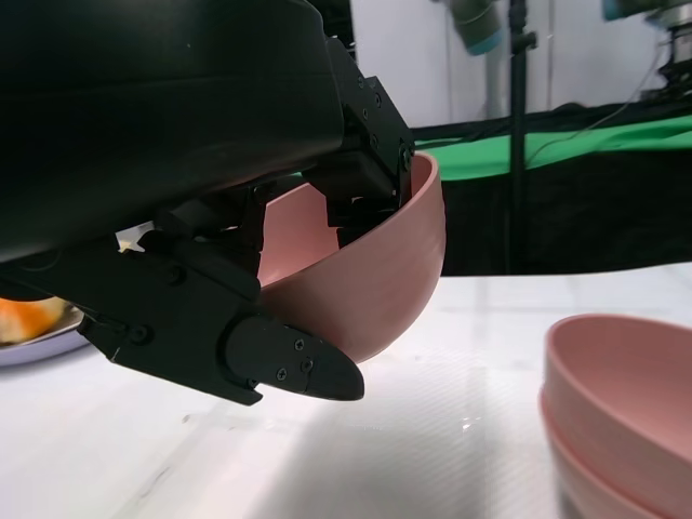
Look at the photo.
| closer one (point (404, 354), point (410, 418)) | Point (410, 418) |
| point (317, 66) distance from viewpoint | 3 in |
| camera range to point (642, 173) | 28 in |
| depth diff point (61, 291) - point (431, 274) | -3 in |
